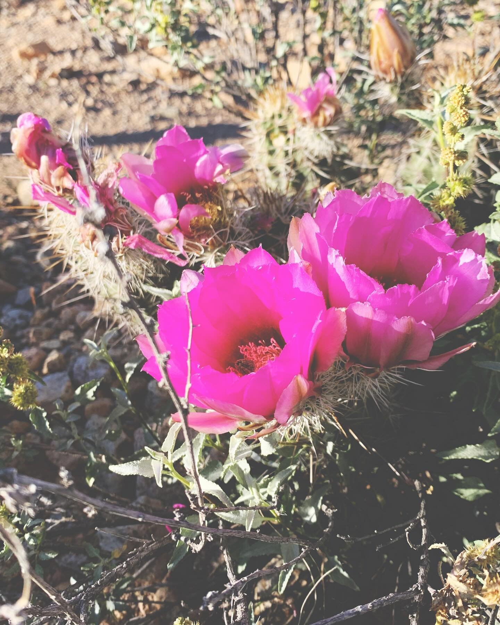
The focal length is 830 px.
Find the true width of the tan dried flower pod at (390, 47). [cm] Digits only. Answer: 2.7
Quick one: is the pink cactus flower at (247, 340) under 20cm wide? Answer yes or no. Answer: Yes.
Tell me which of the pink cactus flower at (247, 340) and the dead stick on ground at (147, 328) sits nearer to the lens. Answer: dead stick on ground
